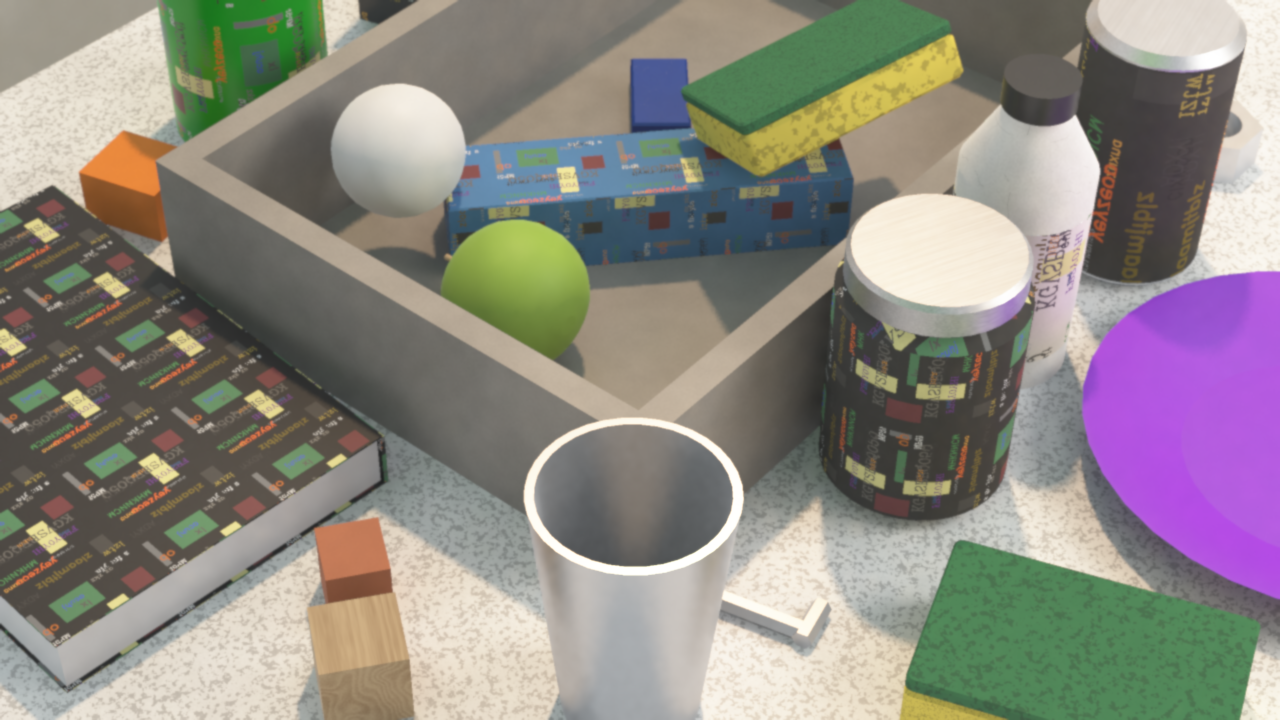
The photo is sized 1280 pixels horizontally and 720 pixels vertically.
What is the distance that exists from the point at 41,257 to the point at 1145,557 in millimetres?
473

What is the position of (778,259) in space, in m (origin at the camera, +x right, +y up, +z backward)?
(0.061, 0.045, -0.985)

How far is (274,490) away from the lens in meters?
0.843

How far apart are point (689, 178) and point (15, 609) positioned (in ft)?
1.122

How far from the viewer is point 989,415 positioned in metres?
0.835

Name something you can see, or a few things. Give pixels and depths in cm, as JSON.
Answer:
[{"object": "book", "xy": [143, 444], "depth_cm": 86.1}, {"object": "ball", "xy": [398, 150], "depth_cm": 91.6}]

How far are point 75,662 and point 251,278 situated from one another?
7.36 inches

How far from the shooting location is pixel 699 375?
822mm

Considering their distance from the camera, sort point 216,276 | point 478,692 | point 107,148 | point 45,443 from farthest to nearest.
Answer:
point 107,148
point 216,276
point 45,443
point 478,692

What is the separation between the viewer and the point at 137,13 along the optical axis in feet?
4.368

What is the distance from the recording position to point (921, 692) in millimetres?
770

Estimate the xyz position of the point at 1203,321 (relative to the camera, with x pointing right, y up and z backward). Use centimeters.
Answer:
(23.9, 1.6, -94.1)

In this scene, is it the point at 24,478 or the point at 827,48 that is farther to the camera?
the point at 827,48

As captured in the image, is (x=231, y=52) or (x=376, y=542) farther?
(x=231, y=52)

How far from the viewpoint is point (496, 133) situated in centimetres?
105.1

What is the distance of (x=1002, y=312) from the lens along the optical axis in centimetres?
80.4

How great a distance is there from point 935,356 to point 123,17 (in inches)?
27.33

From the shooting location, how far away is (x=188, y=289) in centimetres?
92.9
